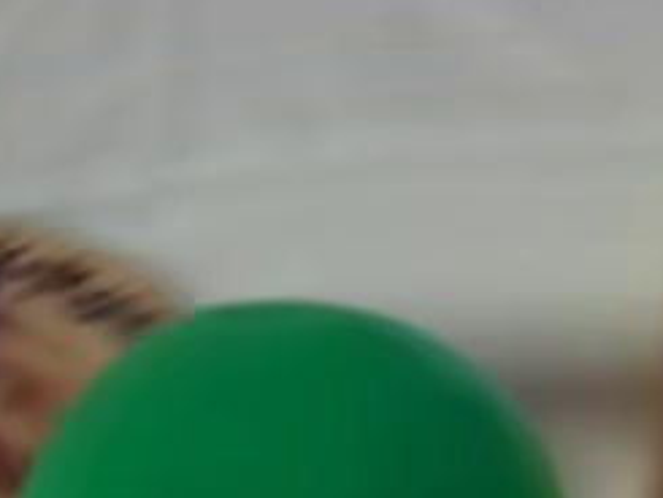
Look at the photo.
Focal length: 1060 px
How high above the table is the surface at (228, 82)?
0 millimetres
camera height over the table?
406 millimetres
